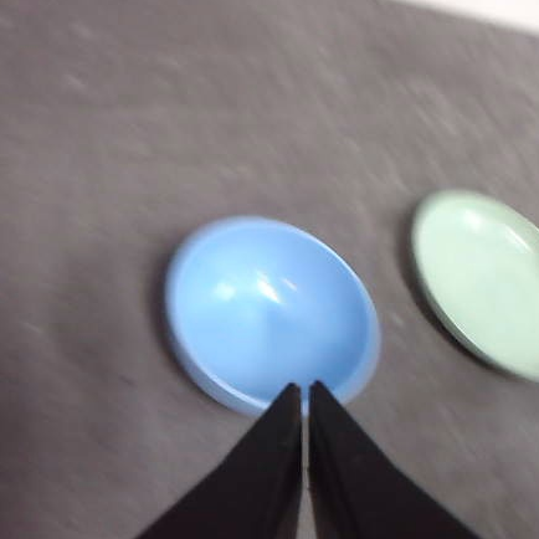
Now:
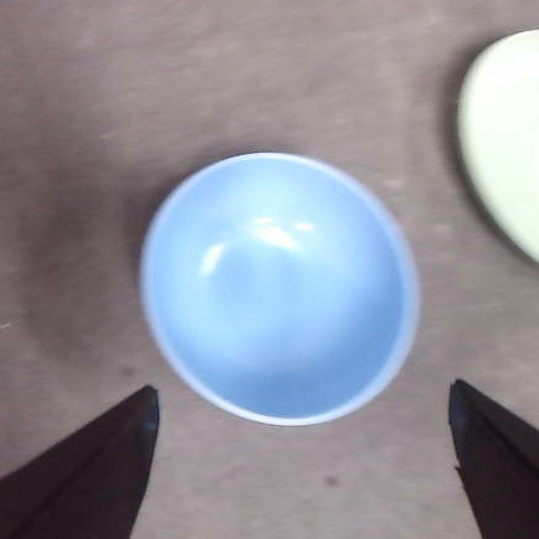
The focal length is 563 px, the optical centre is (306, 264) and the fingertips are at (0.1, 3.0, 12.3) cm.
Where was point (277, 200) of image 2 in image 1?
[275, 262]
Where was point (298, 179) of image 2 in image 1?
[294, 246]
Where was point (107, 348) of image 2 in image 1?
[116, 362]
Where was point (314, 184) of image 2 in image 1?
[305, 252]
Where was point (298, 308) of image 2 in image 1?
[277, 349]
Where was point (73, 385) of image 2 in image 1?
[83, 384]
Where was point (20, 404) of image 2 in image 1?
[34, 393]
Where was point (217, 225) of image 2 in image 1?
[228, 275]
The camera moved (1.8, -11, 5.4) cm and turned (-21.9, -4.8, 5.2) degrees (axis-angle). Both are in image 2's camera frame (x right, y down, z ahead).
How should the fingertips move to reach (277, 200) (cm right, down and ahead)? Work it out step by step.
Same point in image 1: (275, 262)
Lens distortion: small
Corrected for the turn = (275, 262) rotated by (21.9, 4.8, -5.2) degrees = (312, 37)
Disparity in y = 37 - 200 = -163 px
Pixels from centre = 37 - 264 = -227 px
Depth = (focal length × move down - pixels from centre × move ahead) / disparity = (563 × (-11) - (-227) × 5.4) / (-163) = (-6193 - (-1225.8)) / (-163) = -4967.2 / (-163) = 30.5 cm
Right of the camera = (x - centre x) × depth / focal length = (277 - 306) × 30.5 / 563 = -1.6 cm
Down from the camera = (y - centre y) × depth / focal length = (200 - 264) × 30.5 / 563 = -3.5 cm
From the fingertips = (right, down, depth) - fingertips = (-1.6, -3.5, 30.5) - (0.1, 3.0, 12.3) = (-1.7, -6.5, 18.2) cm
Would closing now pinch that exact spot? no
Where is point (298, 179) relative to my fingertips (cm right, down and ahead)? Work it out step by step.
Same point in image 1: (294, 246)
Lens distortion: small
Corrected for the turn = (294, 246) rotated by (21.9, 4.8, -5.2) degrees = (331, 16)
Disparity in y = 16 - 179 = -163 px
Pixels from centre = 16 - 264 = -248 px
Depth = (focal length × move down - pixels from centre × move ahead) / disparity = (563 × (-11) - (-248) × 5.4) / (-163) = (-6193 - (-1339.2)) / (-163) = -4853.8 / (-163) = 29.8 cm
Right of the camera = (x - centre x) × depth / focal length = (298 - 306) × 29.8 / 563 = -0.4 cm
Down from the camera = (y - centre y) × depth / focal length = (179 - 264) × 29.8 / 563 = -4.5 cm
From the fingertips = (right, down, depth) - fingertips = (-0.4, -4.5, 29.8) - (0.1, 3.0, 12.3) = (-0.5, -7.5, 17.5) cm
Would closing now pinch that exact spot? no
